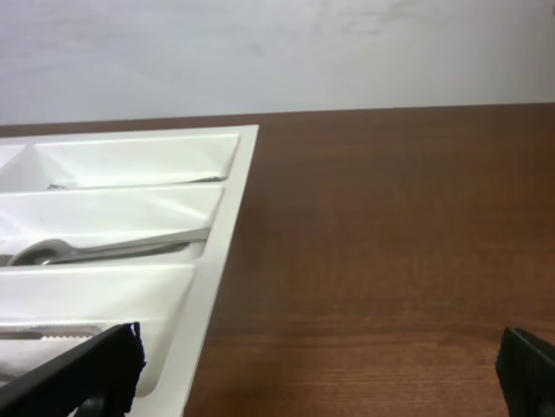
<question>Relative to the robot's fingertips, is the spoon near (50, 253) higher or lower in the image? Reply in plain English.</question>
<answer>The spoon near (50, 253) is higher in the image.</answer>
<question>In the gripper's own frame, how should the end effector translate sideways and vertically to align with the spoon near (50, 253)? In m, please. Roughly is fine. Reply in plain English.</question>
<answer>To line the gripper up with the spoon near (50, 253) in its own frame, it should move 0.25 m left and 0.11 m down.</answer>
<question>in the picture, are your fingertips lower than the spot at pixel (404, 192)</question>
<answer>Yes.</answer>
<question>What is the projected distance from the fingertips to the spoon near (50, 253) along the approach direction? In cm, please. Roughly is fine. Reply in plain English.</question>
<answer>The forward offset of the spoon near (50, 253) from the gripper's fingertips along the gripper's pointing direction is 22 cm.</answer>
